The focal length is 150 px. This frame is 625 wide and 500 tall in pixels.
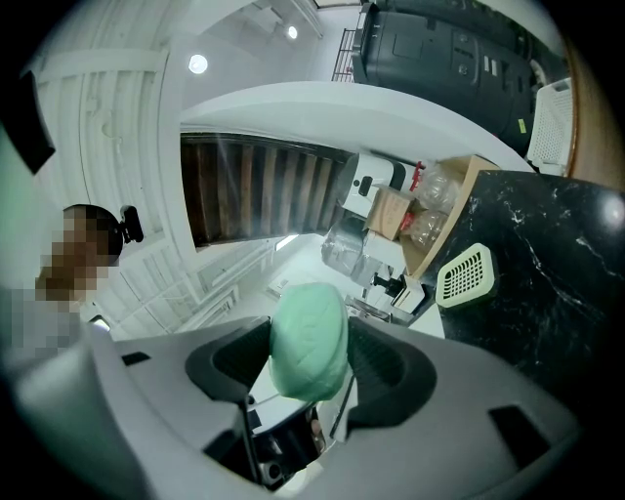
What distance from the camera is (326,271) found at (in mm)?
3629

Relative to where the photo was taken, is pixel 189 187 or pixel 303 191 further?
pixel 303 191

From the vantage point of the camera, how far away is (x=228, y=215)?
1695 mm

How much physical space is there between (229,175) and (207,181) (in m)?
0.252

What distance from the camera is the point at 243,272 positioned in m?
2.437

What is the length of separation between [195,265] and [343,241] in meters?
1.781

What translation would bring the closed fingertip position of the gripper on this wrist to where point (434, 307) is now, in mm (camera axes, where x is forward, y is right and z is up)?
(158, 283, -82)

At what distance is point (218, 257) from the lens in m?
1.825

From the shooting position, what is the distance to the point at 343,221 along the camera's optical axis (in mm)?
1733

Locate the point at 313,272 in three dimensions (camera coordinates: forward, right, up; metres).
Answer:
(3.513, 0.045, -0.616)

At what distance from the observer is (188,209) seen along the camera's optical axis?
1340mm

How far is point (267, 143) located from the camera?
139.9cm

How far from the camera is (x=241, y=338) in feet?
0.208

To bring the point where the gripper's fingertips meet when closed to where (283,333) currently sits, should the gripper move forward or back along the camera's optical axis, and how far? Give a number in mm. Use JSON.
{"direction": "back", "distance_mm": 21}

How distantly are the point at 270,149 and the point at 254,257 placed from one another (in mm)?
1848

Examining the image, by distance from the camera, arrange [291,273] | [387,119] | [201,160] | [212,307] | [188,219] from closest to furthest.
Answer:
[387,119]
[201,160]
[188,219]
[212,307]
[291,273]

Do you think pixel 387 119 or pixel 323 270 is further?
pixel 323 270

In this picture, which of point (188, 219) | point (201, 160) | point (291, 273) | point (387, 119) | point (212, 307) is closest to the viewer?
point (387, 119)

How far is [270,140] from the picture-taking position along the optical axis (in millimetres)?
1544

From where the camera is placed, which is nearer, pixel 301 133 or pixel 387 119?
pixel 387 119

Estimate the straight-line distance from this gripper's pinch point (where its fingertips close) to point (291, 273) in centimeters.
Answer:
332.5

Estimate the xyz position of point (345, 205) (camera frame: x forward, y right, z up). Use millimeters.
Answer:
(1297, 302, 382)

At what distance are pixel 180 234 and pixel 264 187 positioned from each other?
1.127 meters

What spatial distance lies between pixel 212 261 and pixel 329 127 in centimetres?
199.1

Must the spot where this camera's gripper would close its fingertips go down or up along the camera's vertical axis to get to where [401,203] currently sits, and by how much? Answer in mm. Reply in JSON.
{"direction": "up", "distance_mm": 331}

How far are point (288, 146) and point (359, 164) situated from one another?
38.17 inches

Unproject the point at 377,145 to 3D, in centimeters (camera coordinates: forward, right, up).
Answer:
(92.9, 49.4, 77.5)
